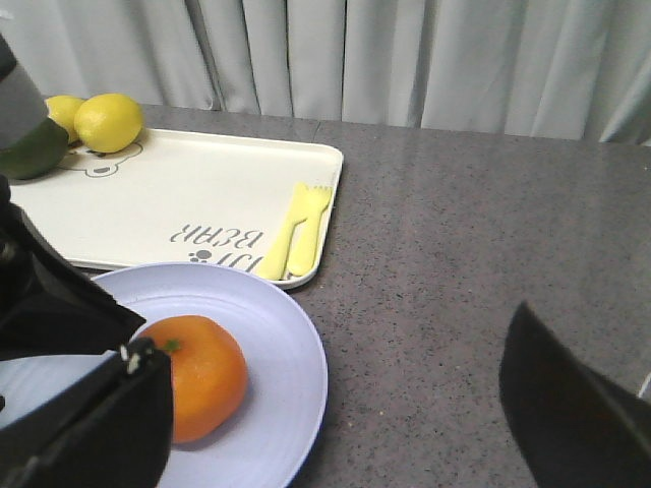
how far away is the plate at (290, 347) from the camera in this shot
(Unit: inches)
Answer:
13.9 inches
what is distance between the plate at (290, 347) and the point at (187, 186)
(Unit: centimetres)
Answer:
26.6 centimetres
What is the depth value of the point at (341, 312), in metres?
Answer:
0.400 metres
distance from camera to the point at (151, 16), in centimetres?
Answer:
67.2 centimetres
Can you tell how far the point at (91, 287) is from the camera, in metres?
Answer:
0.254 metres
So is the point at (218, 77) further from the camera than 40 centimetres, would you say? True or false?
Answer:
true
